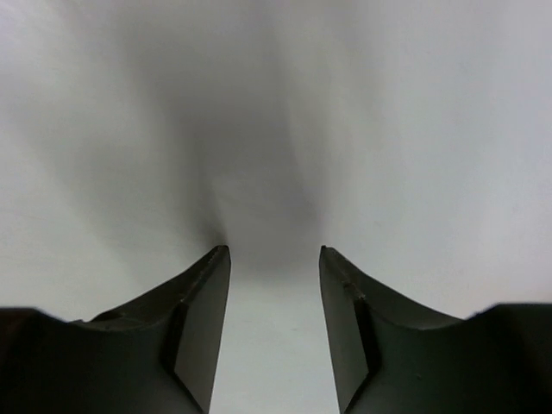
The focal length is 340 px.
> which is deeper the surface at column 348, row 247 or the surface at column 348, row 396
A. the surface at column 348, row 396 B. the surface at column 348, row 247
B
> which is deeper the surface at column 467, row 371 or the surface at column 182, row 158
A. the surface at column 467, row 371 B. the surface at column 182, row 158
B
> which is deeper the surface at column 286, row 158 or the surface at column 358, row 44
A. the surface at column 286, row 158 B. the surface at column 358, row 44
A
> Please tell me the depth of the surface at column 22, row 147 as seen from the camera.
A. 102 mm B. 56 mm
A
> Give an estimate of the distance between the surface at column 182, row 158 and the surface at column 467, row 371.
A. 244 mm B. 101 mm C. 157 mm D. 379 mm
B
